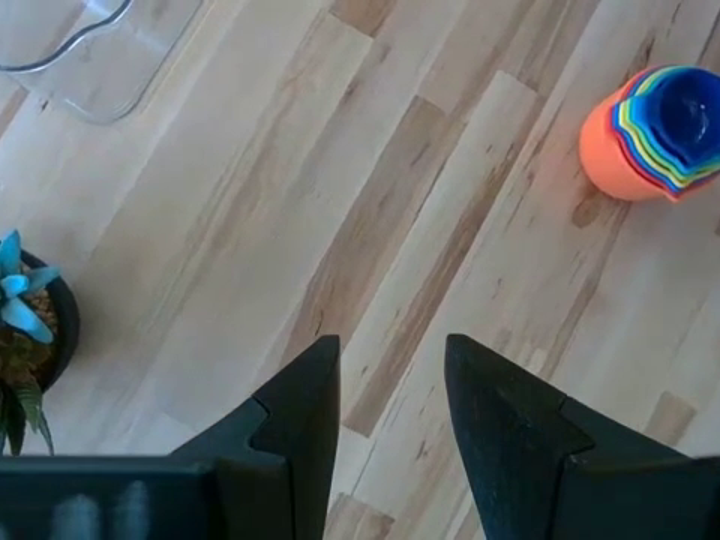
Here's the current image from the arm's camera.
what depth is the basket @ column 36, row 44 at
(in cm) 32cm
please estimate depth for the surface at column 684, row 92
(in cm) 30cm
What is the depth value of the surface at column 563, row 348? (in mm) 356mm
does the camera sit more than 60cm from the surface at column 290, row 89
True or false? False
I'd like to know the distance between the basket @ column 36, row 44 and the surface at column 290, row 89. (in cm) 17cm
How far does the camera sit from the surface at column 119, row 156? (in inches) 13in
